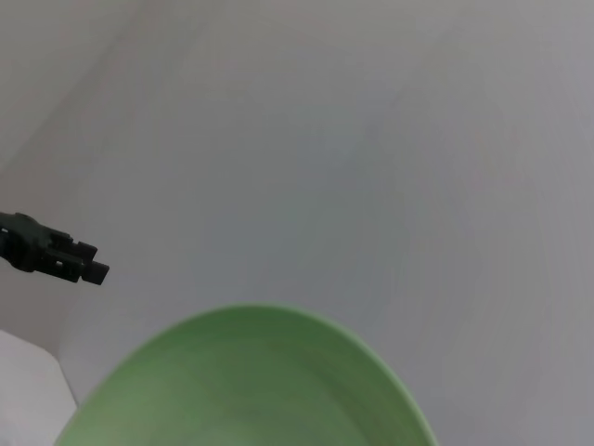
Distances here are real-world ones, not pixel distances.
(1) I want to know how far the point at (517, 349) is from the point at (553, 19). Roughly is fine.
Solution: ~365 mm
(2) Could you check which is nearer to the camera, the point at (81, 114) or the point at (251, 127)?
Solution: The point at (251, 127)
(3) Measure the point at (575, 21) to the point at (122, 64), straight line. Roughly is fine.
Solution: ~771 mm
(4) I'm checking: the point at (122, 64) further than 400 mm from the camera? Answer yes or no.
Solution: Yes
